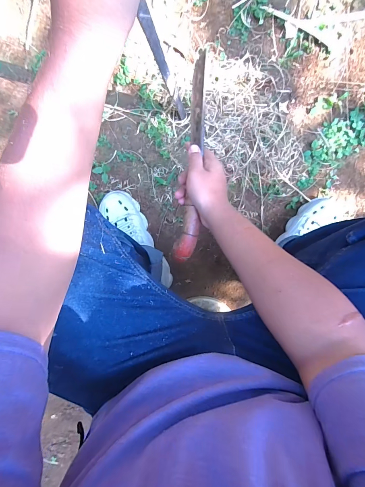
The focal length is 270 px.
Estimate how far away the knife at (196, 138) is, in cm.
45.9
